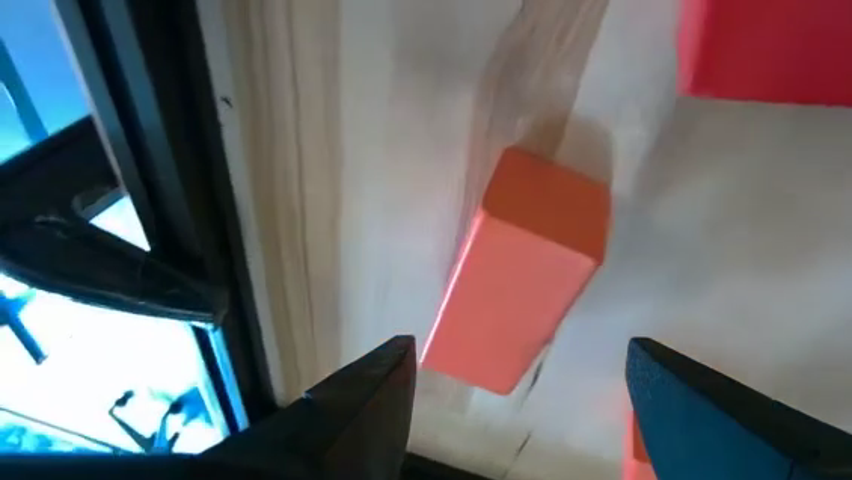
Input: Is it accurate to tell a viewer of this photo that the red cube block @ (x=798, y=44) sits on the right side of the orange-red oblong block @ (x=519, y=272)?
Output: yes
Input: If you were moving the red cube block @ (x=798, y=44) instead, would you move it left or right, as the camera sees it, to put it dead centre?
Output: left
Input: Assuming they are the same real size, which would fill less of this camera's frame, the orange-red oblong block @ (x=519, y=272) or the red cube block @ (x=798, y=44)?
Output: the orange-red oblong block
